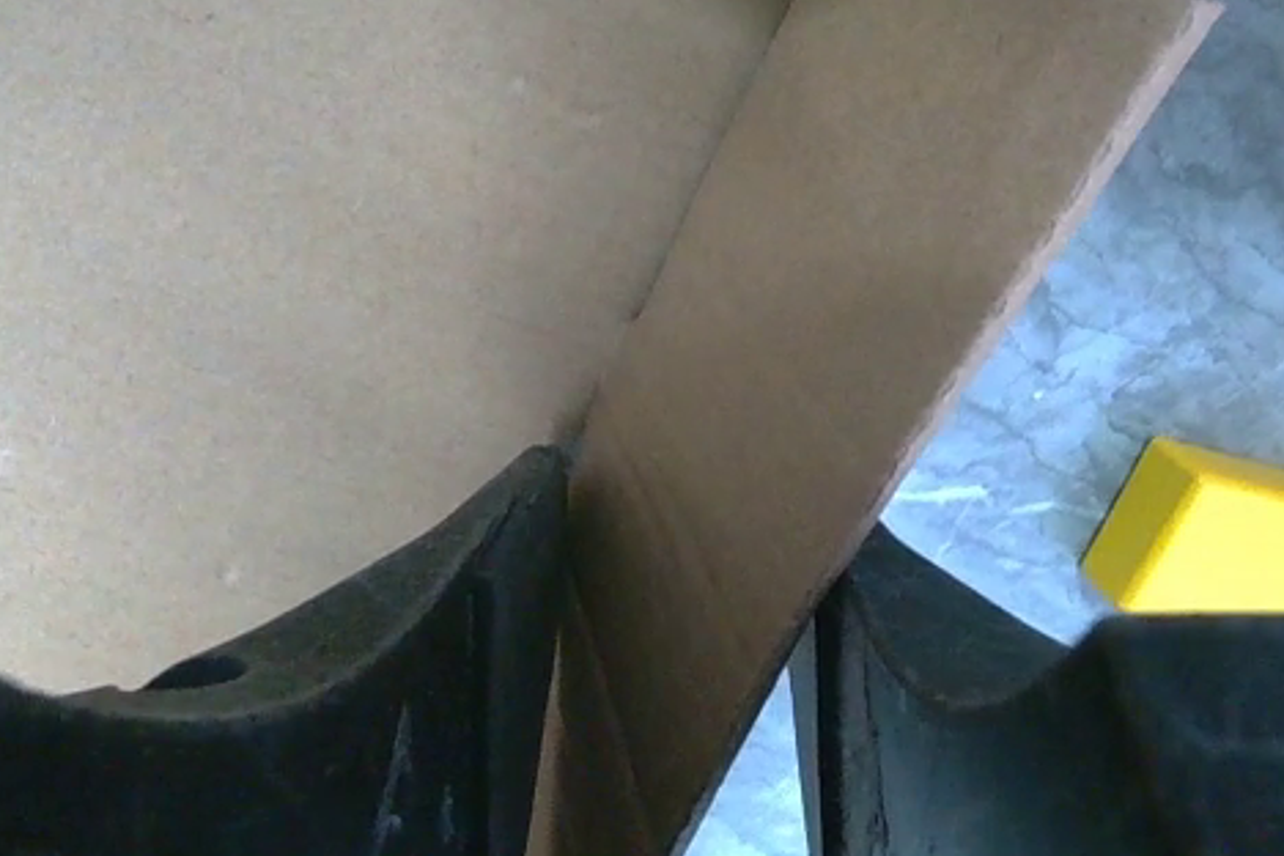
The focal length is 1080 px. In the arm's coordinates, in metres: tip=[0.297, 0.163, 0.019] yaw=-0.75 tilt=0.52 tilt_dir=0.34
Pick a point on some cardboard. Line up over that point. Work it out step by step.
Cardboard: pixel (956, 86)
Spot straight below the gripper: (679, 429)
Gap right in the image: about 0.016 m
Gap up in the image: about 0.058 m
Image right, in the arm's axes = (cos(yaw), sin(yaw)) = (cos(-0.75), sin(-0.75)) = (0.732, -0.682)
Image up, in the arm's axes = (-sin(yaw), cos(yaw)) = (0.682, 0.732)
Move = gap right * image right + gap up * image up = 0.016 * (0.732, -0.682) + 0.058 * (0.682, 0.732) = (0.051, 0.032) m
Target = tip + move = (0.297, 0.163) + (0.051, 0.032) = (0.348, 0.195) m
Distance to move = sqrt(0.051^2 + 0.032^2) = 0.060 m
Already lined up (within 0.02 m)? 0.060 >= 0.02, so no
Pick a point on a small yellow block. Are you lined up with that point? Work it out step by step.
Small yellow block: pixel (1211, 533)
Spot straight below the gripper: (679, 429)
Gap right in the image: about 0.089 m
Gap up in the image: about -0.026 m
Image right, in the arm's axes = (cos(yaw), sin(yaw)) = (cos(-0.75), sin(-0.75)) = (0.732, -0.682)
Image up, in the arm's axes = (-sin(yaw), cos(yaw)) = (0.682, 0.732)
Move = gap right * image right + gap up * image up = 0.089 * (0.732, -0.682) + (-0.026) * (0.682, 0.732) = (0.047, -0.080) m
Target = tip + move = (0.297, 0.163) + (0.047, -0.080) = (0.344, 0.083) m
Distance to move = sqrt(0.047^2 + (-0.080)^2) = 0.093 m
Lined up (within 0.02 m)? 0.093 >= 0.02, so no
